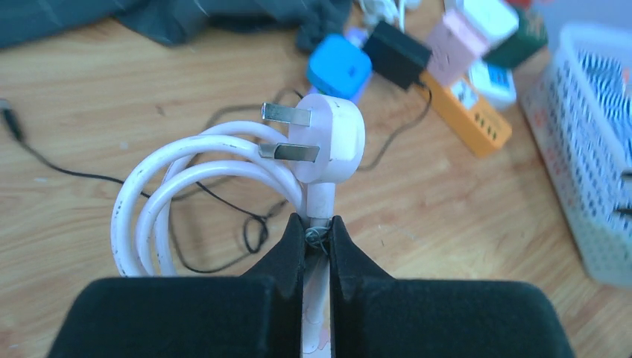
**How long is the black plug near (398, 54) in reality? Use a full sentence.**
The length of the black plug near (398, 54) is about 0.067 m.

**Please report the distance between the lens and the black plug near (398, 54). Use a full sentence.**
The estimated depth of the black plug near (398, 54) from the camera is 0.334 m.

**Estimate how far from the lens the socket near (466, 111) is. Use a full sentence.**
In camera coordinates, the socket near (466, 111) has a depth of 0.393 m.

